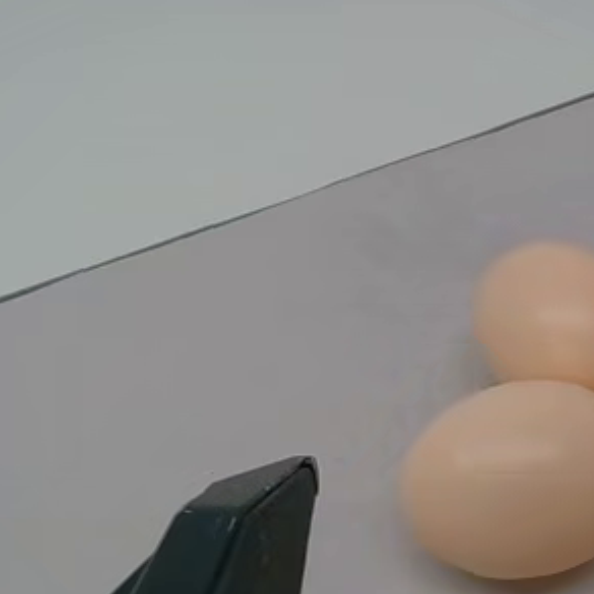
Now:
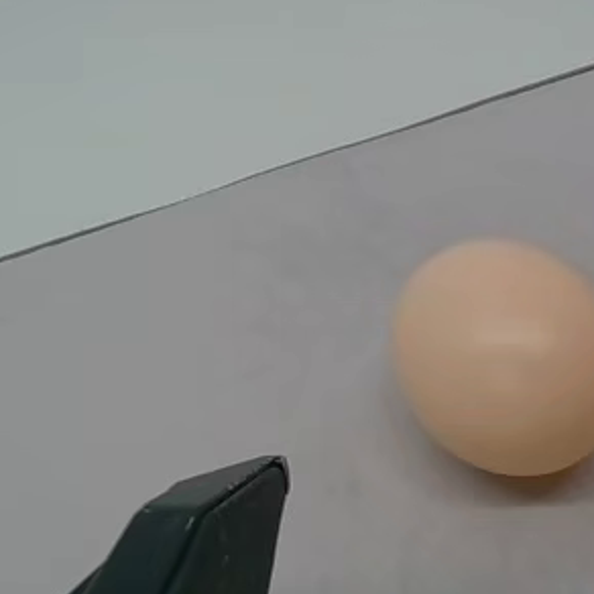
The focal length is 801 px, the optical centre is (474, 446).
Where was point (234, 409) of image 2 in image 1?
[343, 376]
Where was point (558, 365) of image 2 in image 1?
out of view
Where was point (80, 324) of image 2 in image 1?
[210, 305]
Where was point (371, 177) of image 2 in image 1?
[443, 182]
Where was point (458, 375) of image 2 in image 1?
[531, 349]
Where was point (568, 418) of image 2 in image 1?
out of view
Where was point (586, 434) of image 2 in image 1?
out of view
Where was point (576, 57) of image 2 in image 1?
out of view
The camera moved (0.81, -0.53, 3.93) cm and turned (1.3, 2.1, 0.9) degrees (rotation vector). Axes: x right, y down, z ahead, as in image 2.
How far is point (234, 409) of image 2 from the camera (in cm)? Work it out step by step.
Match in image 1: (343, 376)
Lens distortion: small
Without the rotation = (343, 376) rotated by (-1.3, -2.1, -0.9) degrees = (312, 396)
Parallax in x = 312 - 234 = 78 px
Pixels from centre = 312 - 474 = -162 px
Depth = (focal length * move right - pixels from centre * move ahead) / parallax = (801 * 0.81 - (-162) * 3.93) / 78 = (648.81 - (-636.66)) / 78 = 1285.47 / 78 = 16.5 cm
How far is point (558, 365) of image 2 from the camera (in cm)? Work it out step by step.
Match in image 1: out of view, so can't triangulate
Depth by eye ~ 13.0 cm
